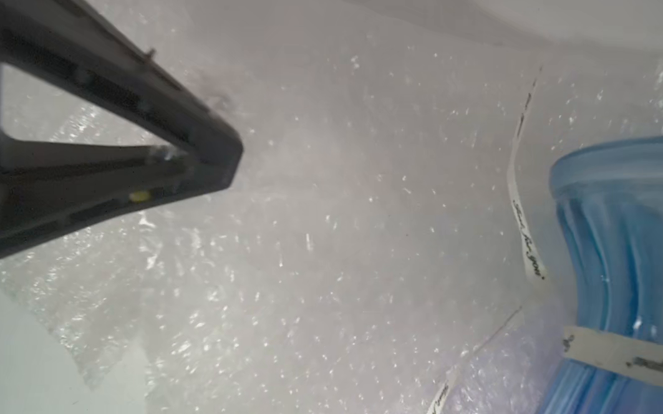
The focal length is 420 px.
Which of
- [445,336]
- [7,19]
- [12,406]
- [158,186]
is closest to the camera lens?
[7,19]

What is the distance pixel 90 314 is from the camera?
22.7 cm

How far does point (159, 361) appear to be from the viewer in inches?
8.55

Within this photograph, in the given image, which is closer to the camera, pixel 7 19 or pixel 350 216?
pixel 7 19

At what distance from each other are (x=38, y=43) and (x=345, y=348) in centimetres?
17.3

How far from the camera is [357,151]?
21.5 cm

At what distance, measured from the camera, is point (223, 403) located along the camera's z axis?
0.687ft

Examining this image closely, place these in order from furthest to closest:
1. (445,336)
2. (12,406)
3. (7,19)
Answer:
(12,406) > (445,336) > (7,19)

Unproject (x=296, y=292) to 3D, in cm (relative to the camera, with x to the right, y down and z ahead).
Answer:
(-1.9, 4.1, 21.0)

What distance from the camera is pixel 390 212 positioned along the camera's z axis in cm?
20.9

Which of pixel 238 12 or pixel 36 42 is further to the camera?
pixel 238 12

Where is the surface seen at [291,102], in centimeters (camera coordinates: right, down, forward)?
(-2.2, -5.1, 22.3)

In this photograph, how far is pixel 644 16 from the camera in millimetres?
207

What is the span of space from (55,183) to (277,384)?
148mm

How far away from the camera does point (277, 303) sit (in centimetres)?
21.1

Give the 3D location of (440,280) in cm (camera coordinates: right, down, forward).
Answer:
(4.8, 3.2, 20.3)

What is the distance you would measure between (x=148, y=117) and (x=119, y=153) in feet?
0.063

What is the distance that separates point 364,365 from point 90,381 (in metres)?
0.160

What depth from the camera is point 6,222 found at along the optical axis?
0.285 ft

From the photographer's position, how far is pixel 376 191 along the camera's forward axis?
0.692ft

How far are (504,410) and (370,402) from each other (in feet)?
0.185

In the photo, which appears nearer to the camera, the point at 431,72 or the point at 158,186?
the point at 158,186

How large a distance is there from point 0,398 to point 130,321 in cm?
11.1
